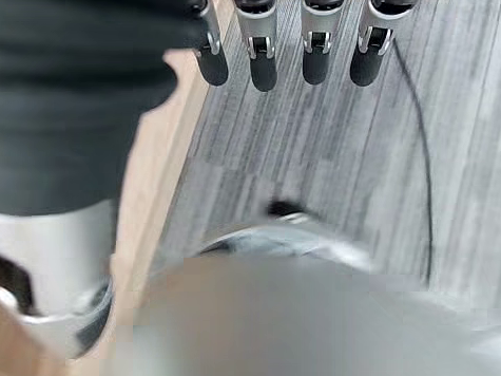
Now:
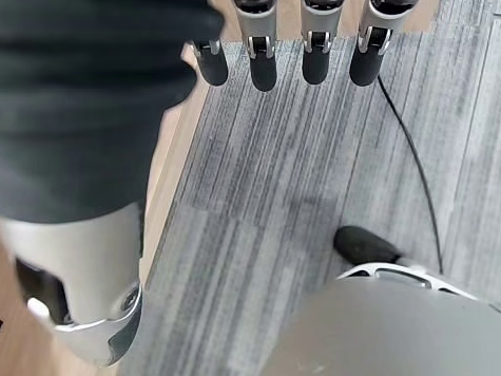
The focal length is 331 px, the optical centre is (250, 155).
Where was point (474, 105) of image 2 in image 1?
[486, 68]
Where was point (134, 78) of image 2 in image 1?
on the gripper
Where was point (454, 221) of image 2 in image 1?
[466, 176]
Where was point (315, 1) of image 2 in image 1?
on the gripper
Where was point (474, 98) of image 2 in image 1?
[486, 62]
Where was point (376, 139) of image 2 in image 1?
[393, 99]
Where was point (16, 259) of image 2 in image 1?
on the gripper
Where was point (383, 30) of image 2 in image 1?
on the gripper
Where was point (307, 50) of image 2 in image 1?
on the gripper
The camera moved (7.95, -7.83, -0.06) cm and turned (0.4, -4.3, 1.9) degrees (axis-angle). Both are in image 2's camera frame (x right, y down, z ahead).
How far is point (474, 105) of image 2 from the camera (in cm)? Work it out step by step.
Same point in image 1: (486, 68)
Lens distortion: small
Without the rotation = (486, 68) rotated by (-0.4, 4.3, -1.9) degrees = (522, 57)
Shift in x = 522 − 474 = 48 px
Pixels from centre = 522 − 250 = 272 px
Depth = (focal length × move right − pixels from centre × move ahead) ÷ shift = (331 × 7.95 − 272 × (-0.06)) ÷ 48 = (2631.45 − (-16.32)) ÷ 48 = 2647.77 ÷ 48 = 55.2 cm
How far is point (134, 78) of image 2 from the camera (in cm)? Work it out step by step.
Same point in image 1: it moves with the camera, so can't triangulate
Depth ≈ 6.2 cm
